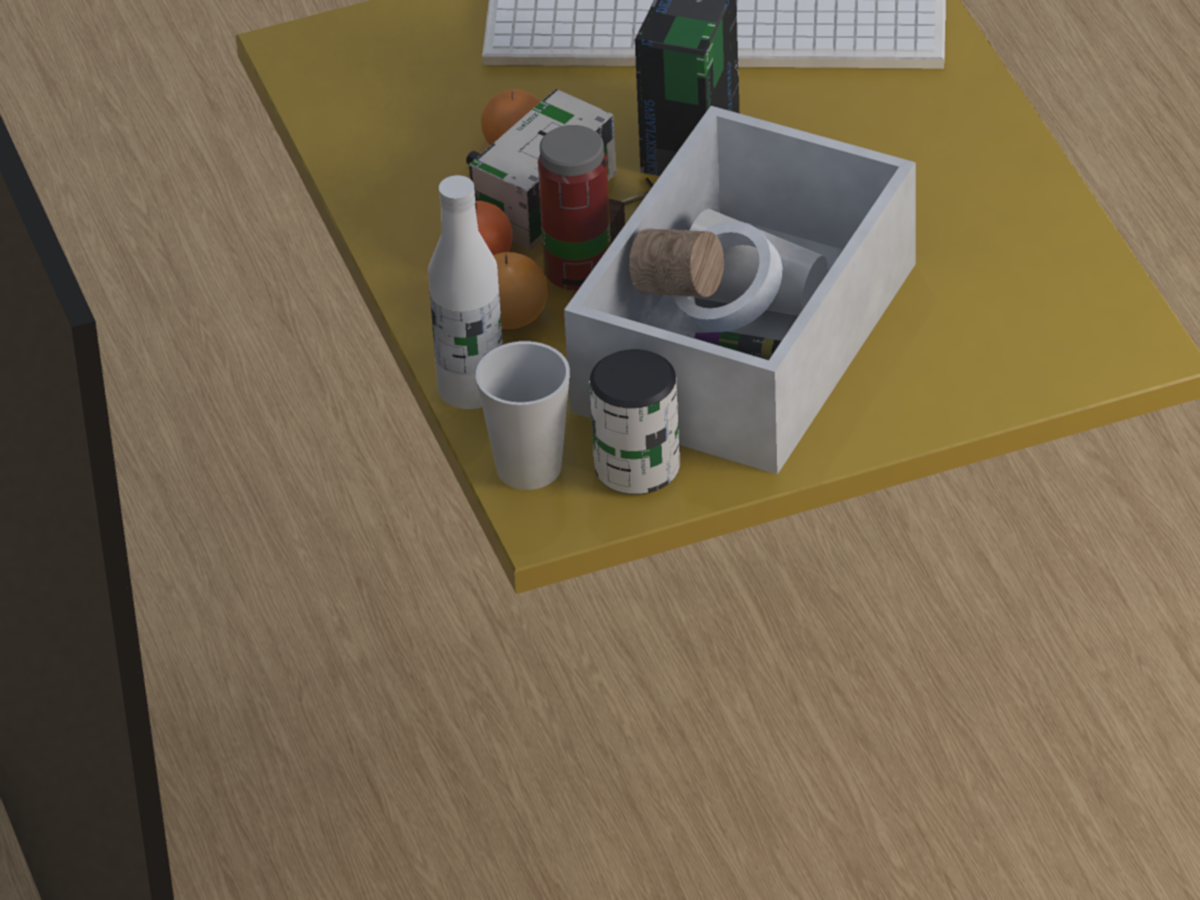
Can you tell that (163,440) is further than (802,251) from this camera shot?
Yes

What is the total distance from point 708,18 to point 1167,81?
1.588 m

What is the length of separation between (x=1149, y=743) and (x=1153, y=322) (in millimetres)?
896

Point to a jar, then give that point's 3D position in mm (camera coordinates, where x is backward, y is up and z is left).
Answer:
(573, 204), at (-4893, 217, 23)

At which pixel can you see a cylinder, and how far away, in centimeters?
(676, 262), 480.0 centimeters

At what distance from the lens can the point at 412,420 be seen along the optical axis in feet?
20.017

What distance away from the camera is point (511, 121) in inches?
199.66

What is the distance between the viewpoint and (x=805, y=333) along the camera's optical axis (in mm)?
4750

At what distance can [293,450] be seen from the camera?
6.073 m

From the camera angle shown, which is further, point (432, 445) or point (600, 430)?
point (432, 445)

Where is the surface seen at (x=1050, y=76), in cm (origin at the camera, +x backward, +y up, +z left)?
(-649.3, 43.9, -52.9)

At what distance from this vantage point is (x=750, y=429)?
4.764 m

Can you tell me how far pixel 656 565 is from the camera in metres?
5.919

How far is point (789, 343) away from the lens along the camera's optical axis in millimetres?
4729

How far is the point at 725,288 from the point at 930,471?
9.99 inches

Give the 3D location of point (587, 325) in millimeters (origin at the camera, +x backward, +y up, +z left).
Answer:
(-4772, 108, 11)

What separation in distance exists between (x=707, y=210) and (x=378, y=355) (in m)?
1.308

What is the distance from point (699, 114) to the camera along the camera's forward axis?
5.015m
